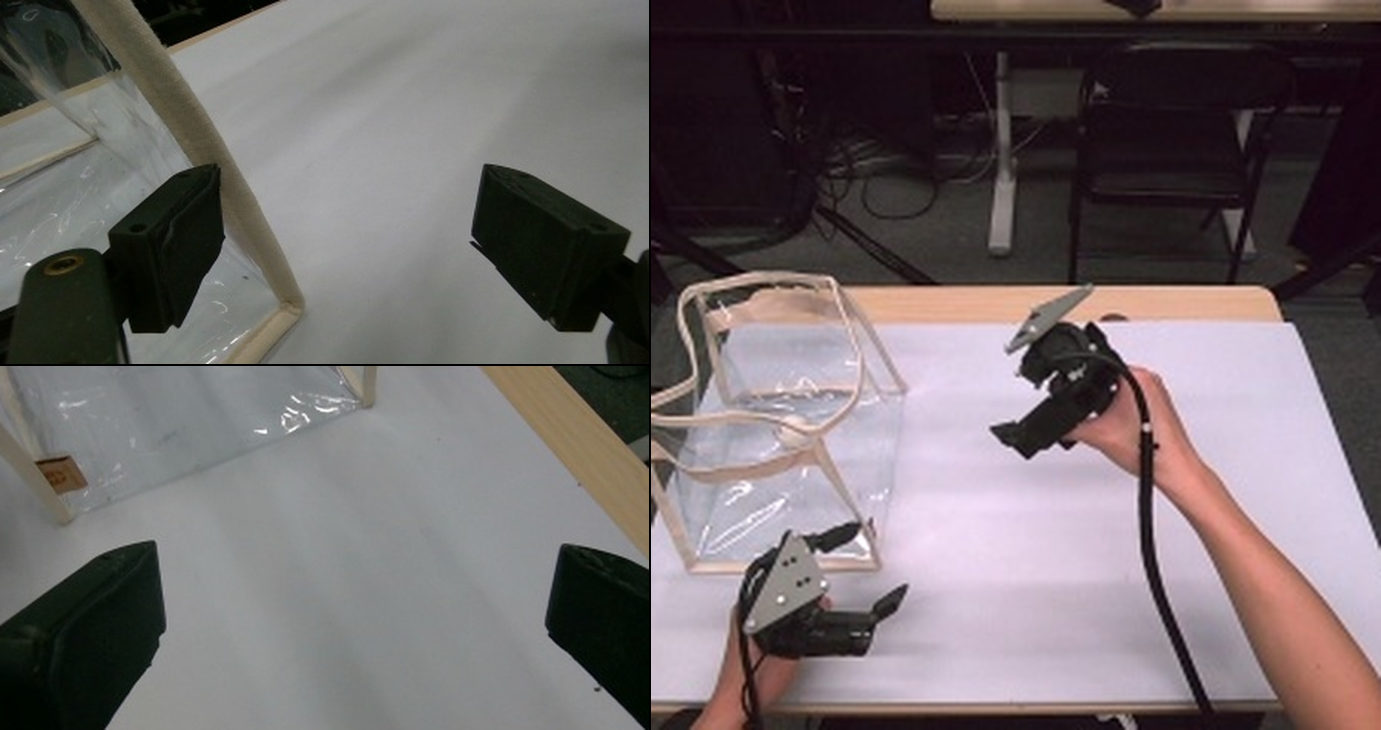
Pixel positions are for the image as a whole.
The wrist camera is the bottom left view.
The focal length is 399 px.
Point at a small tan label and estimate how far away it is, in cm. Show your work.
Location: (61, 476)
Edges: (50, 481), (76, 464)
Size in pixels = √((76 − 50)² + (481 − 464)²) = 31 px
Actual size ≈ 1.9 cm
Distance = focal length × actual size ÷ size in pixels = 399 × 1.9 ÷ 31 = 24.5 cm
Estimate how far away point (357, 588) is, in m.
0.266
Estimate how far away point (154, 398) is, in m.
0.312
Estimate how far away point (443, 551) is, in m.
0.284
